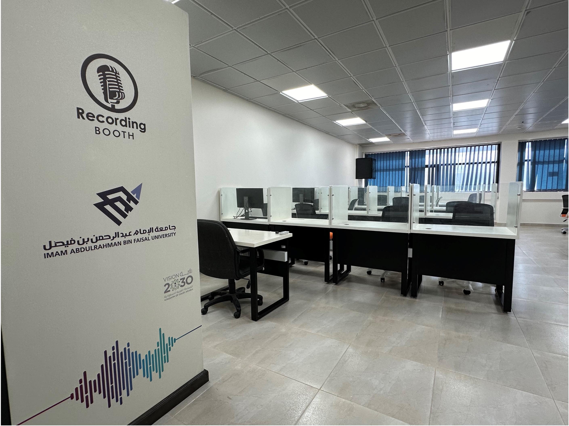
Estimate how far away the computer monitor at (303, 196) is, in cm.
478.5
